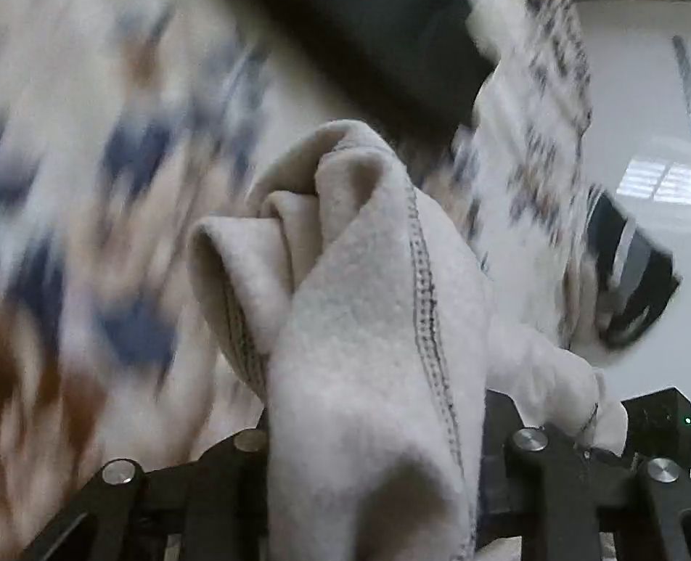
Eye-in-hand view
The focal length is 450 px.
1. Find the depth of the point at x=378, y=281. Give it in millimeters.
Approximately 89 millimeters.
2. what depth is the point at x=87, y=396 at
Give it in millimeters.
It's about 177 millimeters away.
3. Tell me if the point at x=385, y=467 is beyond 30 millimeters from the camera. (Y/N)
Y
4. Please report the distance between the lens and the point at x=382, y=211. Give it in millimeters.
Approximately 94 millimeters.
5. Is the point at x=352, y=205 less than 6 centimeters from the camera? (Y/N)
N
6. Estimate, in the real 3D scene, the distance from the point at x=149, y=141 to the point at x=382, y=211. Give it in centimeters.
Looks like 15.8 centimeters.
